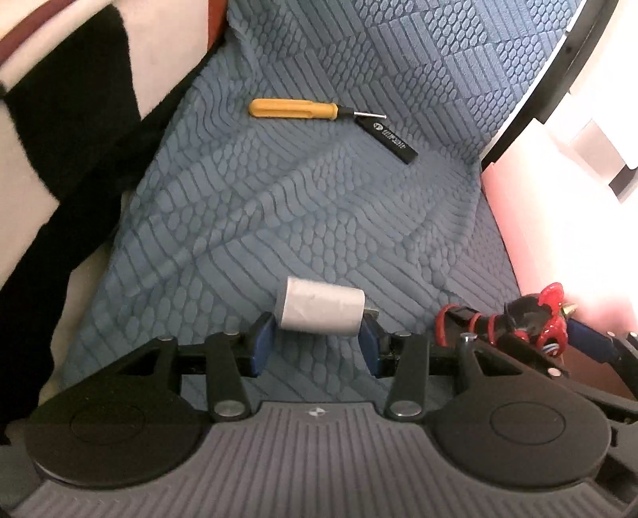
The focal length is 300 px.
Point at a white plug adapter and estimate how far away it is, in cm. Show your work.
Pixel: (319, 310)
Endpoints: (276, 301), (362, 316)
Span in pixels = √((362 − 276)² + (316 − 301)²) = 87 px
Physical span ≈ 4.1 cm
Distance = focal length × physical span ÷ span in pixels = 300 × 4.1 ÷ 87 = 14.1 cm
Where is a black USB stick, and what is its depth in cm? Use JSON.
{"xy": [392, 142], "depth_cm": 32.2}
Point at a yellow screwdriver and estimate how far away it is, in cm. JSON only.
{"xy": [295, 109], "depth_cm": 28.8}
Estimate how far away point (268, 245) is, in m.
0.211
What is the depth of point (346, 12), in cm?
23.6
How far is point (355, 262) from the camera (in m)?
0.227
